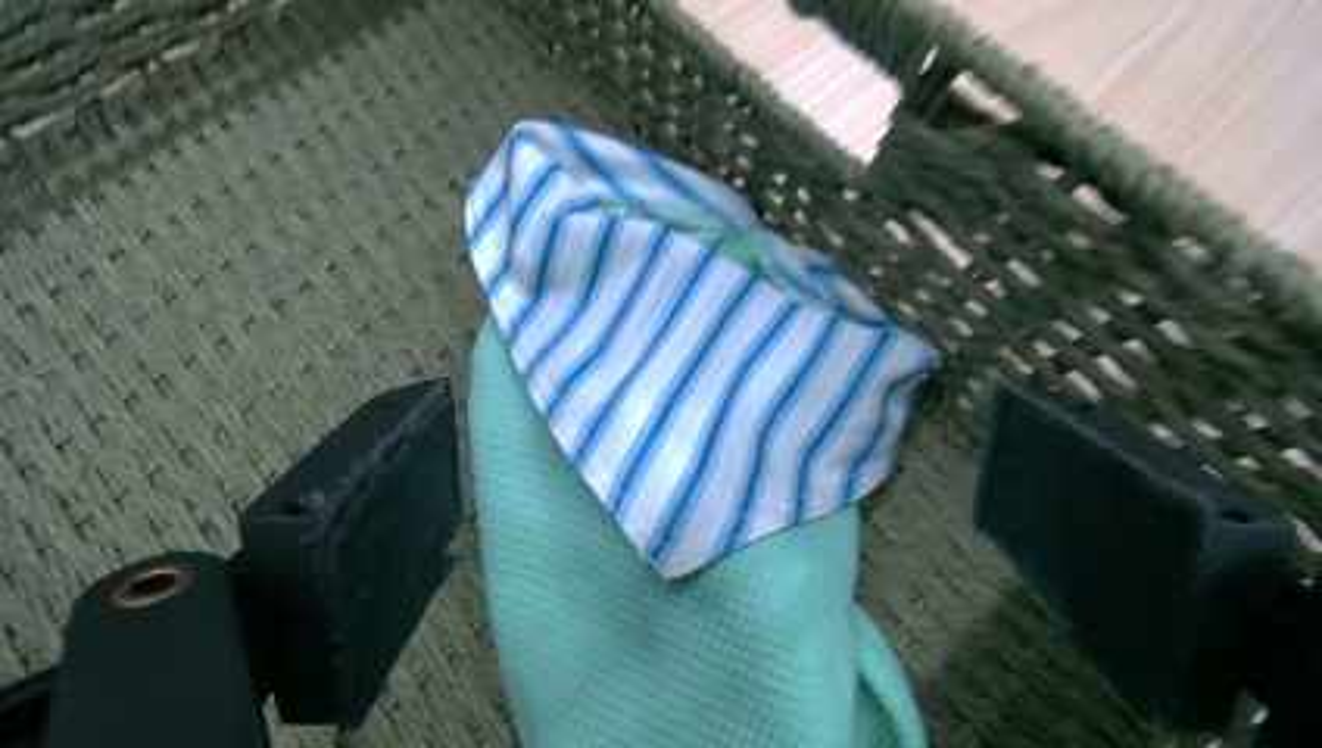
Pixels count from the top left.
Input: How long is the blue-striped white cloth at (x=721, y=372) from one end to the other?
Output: 13.9 cm
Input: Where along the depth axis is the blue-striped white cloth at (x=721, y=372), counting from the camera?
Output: 17.9 cm
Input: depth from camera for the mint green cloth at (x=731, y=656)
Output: 15.2 cm
